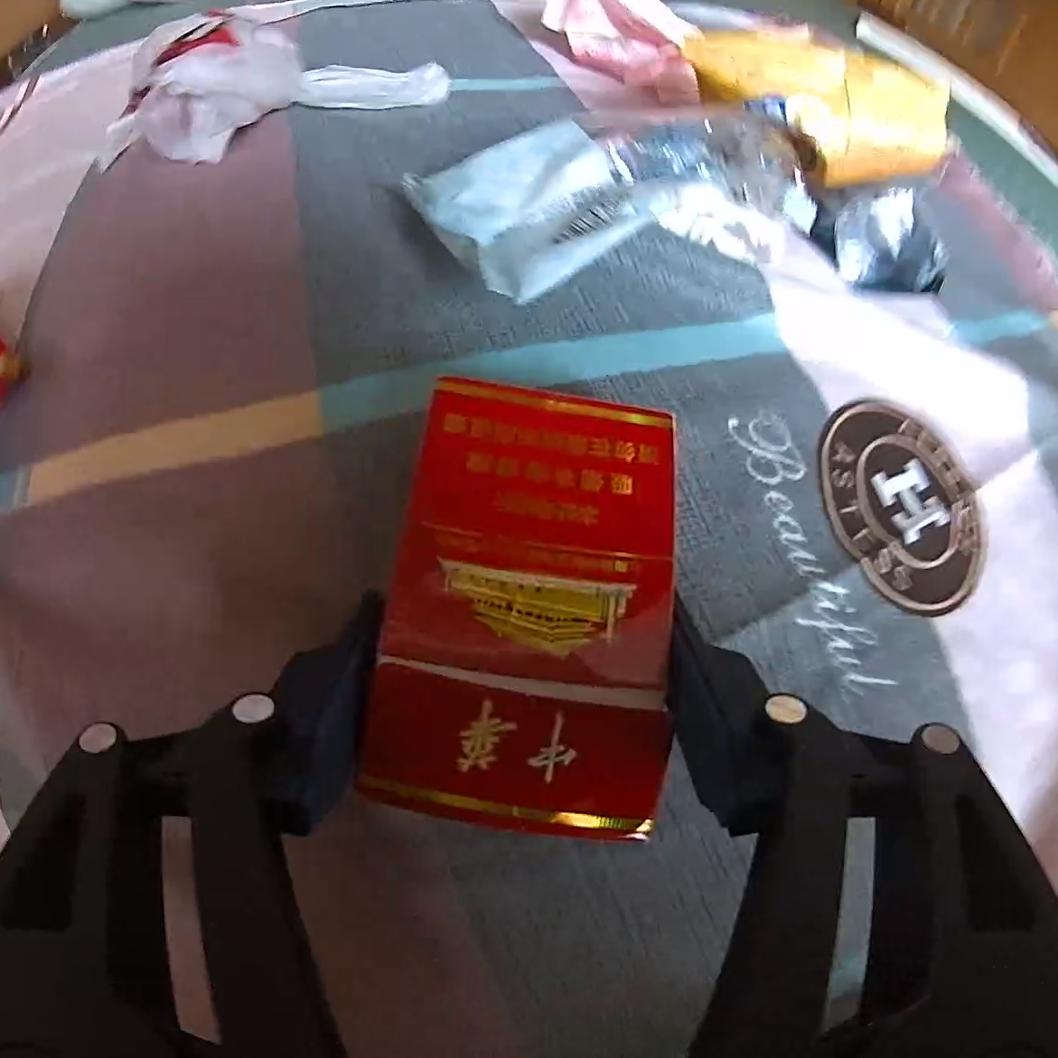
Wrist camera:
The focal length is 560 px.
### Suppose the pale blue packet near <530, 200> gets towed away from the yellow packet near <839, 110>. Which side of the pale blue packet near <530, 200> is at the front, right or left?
Left.

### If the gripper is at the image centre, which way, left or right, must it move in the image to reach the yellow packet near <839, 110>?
Right.

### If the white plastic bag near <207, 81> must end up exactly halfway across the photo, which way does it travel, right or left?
Right.

